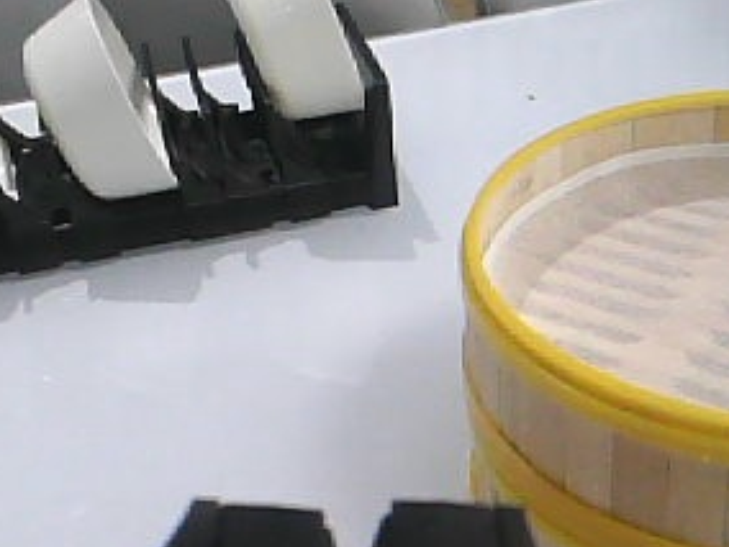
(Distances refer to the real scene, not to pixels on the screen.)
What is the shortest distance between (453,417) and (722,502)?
0.207m

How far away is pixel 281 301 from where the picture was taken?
0.653 m

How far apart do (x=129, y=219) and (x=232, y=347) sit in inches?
4.51

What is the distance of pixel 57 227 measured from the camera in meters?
0.690

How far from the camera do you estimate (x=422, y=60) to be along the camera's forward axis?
0.878 metres

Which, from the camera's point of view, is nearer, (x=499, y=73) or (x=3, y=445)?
(x=3, y=445)

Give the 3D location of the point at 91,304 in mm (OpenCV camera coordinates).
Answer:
(-145, 16, 665)

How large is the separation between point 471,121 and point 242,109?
0.154 meters

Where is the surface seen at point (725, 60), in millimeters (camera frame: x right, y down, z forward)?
(237, -140, 837)

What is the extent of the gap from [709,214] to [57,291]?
1.155 feet

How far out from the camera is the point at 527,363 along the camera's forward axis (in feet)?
1.298

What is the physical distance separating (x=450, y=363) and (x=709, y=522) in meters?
0.233

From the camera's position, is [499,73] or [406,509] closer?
[406,509]

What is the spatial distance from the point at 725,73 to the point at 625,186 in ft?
1.173

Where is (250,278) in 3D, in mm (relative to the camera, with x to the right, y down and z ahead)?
(-61, 3, 673)

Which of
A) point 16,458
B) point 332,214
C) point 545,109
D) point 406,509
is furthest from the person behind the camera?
point 545,109

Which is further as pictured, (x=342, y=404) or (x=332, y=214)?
(x=332, y=214)

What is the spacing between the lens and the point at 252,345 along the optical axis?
24.57 inches

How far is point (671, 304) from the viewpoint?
45.2cm

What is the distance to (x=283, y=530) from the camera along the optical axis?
0.351ft

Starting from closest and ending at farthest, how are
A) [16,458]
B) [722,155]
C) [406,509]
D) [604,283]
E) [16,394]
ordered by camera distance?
1. [406,509]
2. [604,283]
3. [722,155]
4. [16,458]
5. [16,394]

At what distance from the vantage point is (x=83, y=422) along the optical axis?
58.5cm

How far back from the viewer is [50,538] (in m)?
0.522
